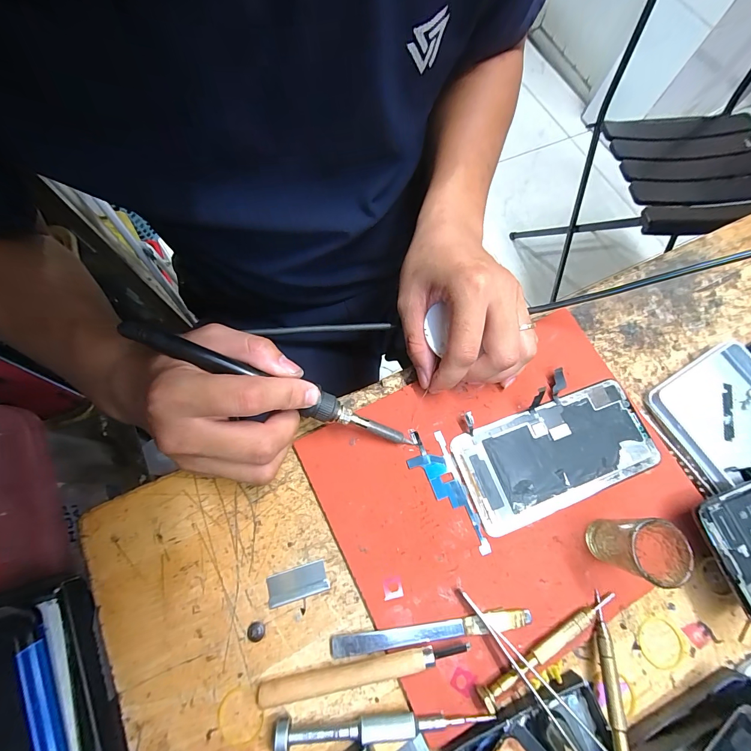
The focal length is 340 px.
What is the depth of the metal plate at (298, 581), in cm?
22.8
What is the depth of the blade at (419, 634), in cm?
22.0
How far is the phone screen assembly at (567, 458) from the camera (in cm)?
25.9
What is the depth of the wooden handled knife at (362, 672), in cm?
20.9
